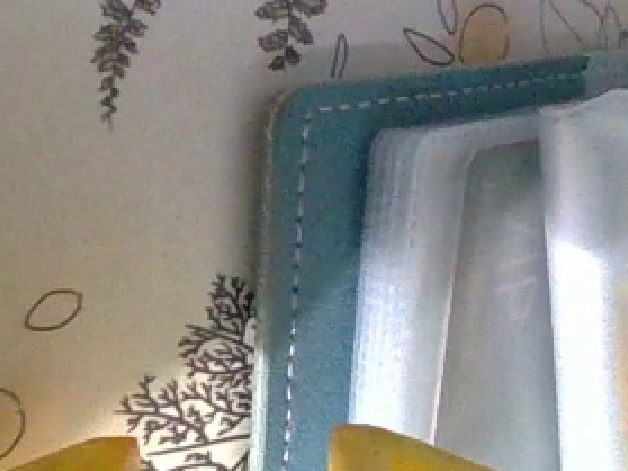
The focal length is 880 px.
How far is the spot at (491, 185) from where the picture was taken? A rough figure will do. 12 centimeters
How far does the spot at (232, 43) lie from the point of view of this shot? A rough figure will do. 10 centimeters
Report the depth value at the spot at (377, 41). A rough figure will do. 11 centimeters
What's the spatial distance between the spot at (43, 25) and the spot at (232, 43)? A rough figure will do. 2 centimeters
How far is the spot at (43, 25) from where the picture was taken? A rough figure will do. 8 centimeters
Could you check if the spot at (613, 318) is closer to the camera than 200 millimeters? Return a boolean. true
